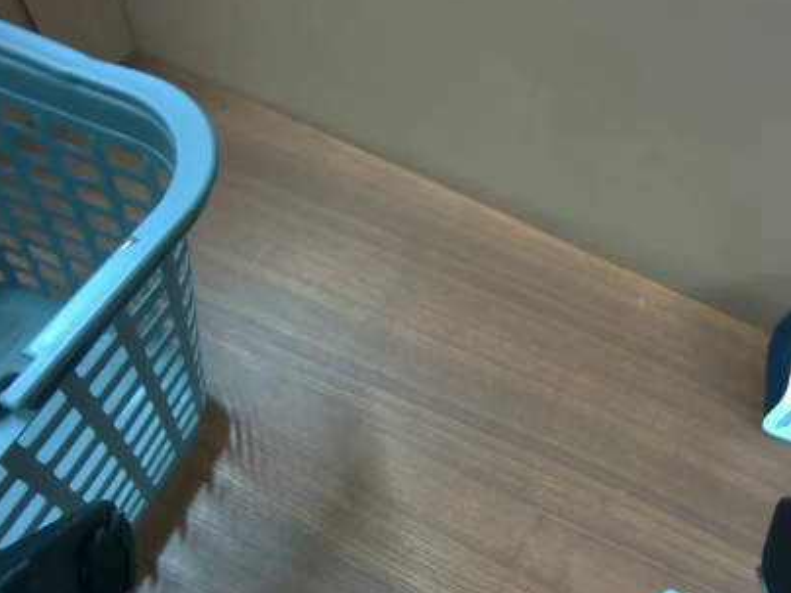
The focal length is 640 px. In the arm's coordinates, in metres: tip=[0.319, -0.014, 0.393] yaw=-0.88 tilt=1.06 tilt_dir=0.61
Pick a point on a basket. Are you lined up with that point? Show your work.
Basket: at (20, 161)
Going straight down, the gripper lands: below the image
Offset right in the image ≈ -0.236 m
Offset up in the image ≈ 0.268 m
Image right, in the arm's axes = (cos(yaw), sin(yaw)) = (cos(-0.88), sin(-0.88)) = (0.637, -0.771)
Image up, in the arm's axes = (-sin(yaw), cos(yaw)) = (0.771, 0.637)
Move = offset right · image right + offset up · image up = -0.236 · (0.637, -0.771) + 0.268 · (0.771, 0.637) = (0.056, 0.353) m
Goal = tip + move = (0.319, -0.014) + (0.056, 0.353) = (0.375, 0.339) m
Distance to move = √(0.056² + 0.353²) = 0.357 m
Lined up (within 0.02 m)? 0.357 ≥ 0.02, so no
